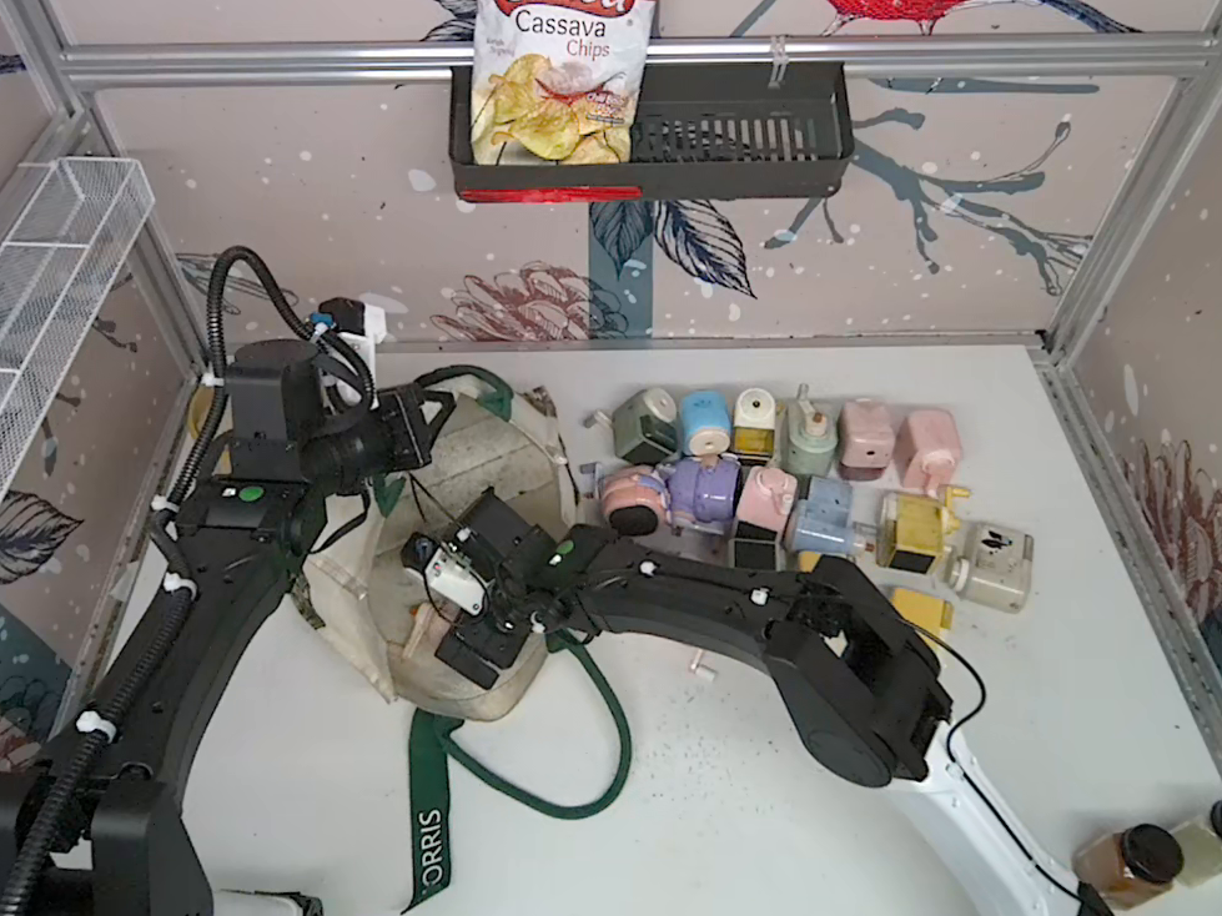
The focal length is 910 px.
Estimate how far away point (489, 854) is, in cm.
82.4
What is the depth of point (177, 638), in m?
0.499
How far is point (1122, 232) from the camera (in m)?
1.116
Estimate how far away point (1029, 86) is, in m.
0.998
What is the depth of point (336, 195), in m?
1.106
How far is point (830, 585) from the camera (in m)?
0.592
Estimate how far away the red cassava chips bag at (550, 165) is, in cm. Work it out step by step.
Physical size ≈ 15.8 cm
Edges: (472, 165), (629, 165)
Apparent size = 629 - 472 = 157 px
Distance from the camera = focal length × physical size / apparent size = 910 × 15.8 / 157 = 91.6 cm
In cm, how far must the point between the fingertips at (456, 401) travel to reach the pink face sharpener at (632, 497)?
26.4
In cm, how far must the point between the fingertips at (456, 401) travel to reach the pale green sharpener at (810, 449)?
44.3
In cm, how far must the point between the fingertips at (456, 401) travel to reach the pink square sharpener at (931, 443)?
55.6
